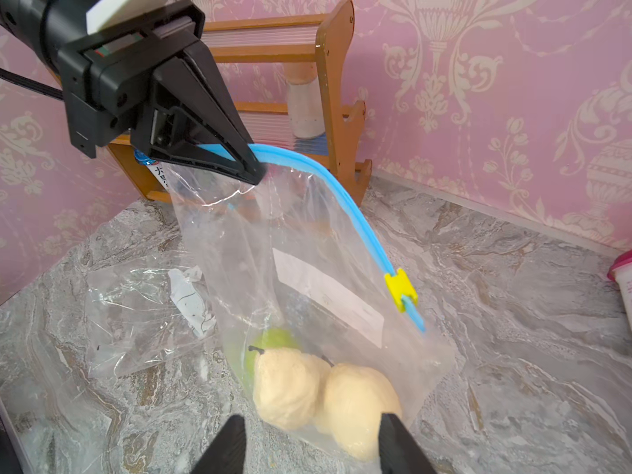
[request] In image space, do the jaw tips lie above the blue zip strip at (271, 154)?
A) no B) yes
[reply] A) no
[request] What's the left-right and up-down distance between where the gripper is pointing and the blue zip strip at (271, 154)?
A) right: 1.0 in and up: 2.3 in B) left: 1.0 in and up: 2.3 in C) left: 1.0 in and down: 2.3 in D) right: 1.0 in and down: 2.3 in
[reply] B) left: 1.0 in and up: 2.3 in
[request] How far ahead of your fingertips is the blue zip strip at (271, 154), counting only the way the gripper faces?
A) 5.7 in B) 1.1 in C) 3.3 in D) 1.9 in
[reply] A) 5.7 in
